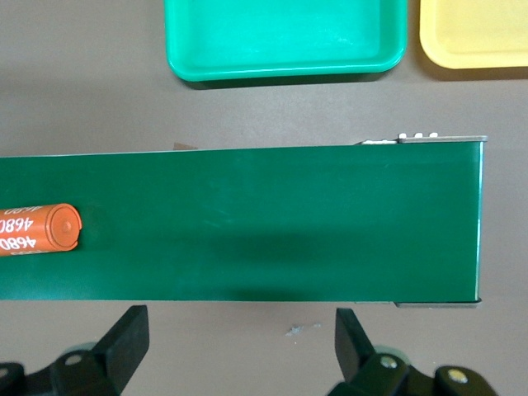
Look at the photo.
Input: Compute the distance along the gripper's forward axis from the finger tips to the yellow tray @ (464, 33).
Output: Looks like 200 mm.
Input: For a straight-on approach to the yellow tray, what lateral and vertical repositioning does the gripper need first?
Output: I'd say 226 mm right and 216 mm up.
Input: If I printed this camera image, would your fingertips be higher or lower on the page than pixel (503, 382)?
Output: The fingertips are higher in the camera image.
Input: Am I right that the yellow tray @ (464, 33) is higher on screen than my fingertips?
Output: Yes.
